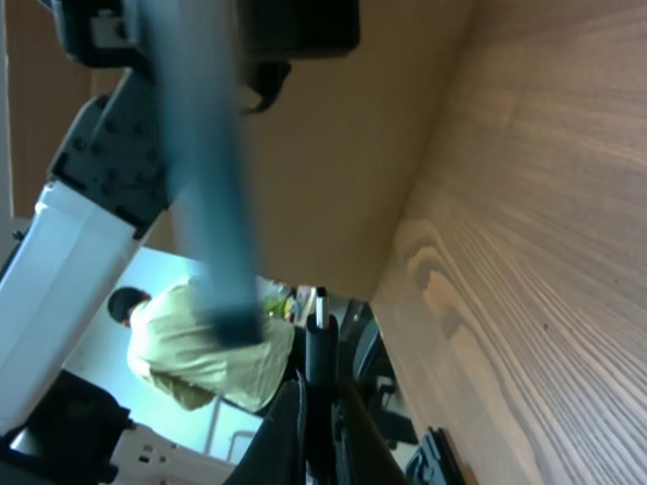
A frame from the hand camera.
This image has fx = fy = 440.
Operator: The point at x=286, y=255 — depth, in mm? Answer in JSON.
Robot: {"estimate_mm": 833}
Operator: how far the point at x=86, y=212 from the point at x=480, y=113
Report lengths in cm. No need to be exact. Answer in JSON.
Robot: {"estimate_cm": 54}
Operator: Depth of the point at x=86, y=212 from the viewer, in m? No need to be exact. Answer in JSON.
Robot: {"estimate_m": 0.23}
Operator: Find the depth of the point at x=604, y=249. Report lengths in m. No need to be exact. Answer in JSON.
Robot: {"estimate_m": 0.35}
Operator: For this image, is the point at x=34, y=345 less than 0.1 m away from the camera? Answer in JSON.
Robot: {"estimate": false}
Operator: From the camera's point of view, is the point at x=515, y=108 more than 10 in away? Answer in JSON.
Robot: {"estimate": true}
